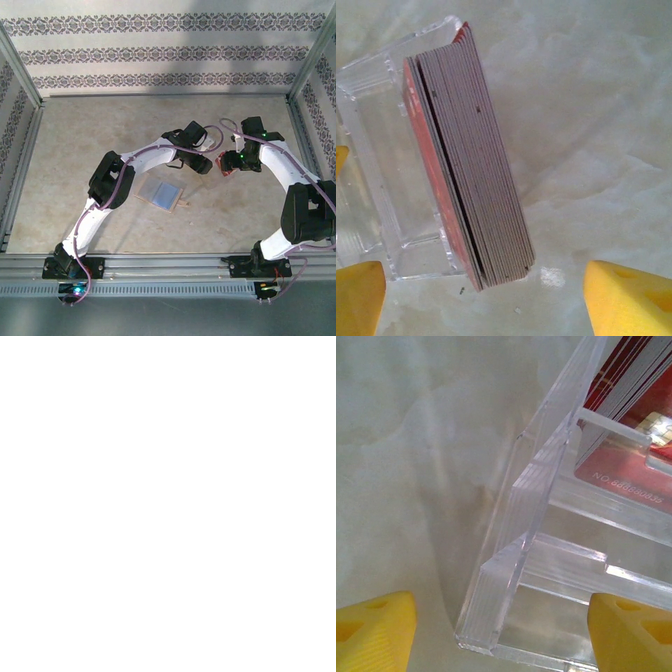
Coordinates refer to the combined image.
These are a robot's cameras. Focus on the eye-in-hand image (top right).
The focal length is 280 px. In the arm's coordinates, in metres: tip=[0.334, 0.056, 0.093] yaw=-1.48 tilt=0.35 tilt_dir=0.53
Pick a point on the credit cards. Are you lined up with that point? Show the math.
Credit cards: pixel (475, 161)
Spot straight below the gripper: (486, 269)
Gap right in the picture ≈ -0.004 m
Gap up in the picture ≈ 0.038 m
Picture right, in the arm's axes = (cos(yaw), sin(yaw)) = (cos(-1.48), sin(-1.48)) = (0.091, -0.996)
Picture up, in the arm's axes = (-sin(yaw), cos(yaw)) = (0.996, 0.091)
Move = gap right × picture right + gap up × picture up = -0.004 × (0.091, -0.996) + 0.038 × (0.996, 0.091) = (0.037, 0.007) m
Target = tip + move = (0.334, 0.056) + (0.037, 0.007) = (0.371, 0.063) m
Distance to move = √(0.037² + 0.007²) = 0.038 m
Lined up (within 0.02 m)? 0.038 ≥ 0.02, so no
